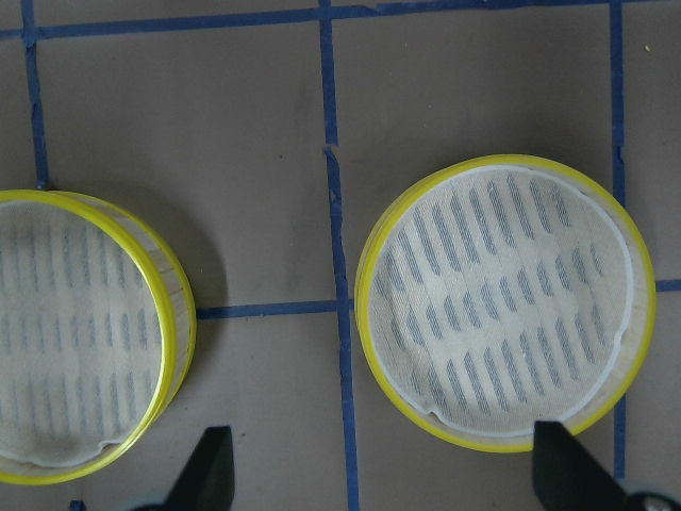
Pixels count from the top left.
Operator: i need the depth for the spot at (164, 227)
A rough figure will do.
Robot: The depth is 0.42 m.
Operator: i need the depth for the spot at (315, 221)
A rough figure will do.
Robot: The depth is 0.42 m.
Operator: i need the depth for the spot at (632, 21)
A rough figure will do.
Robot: The depth is 0.40 m.
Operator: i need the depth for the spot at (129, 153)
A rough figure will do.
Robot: The depth is 0.41 m.
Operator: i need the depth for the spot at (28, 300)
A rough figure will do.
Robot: The depth is 0.40 m.
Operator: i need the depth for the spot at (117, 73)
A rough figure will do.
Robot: The depth is 0.41 m.
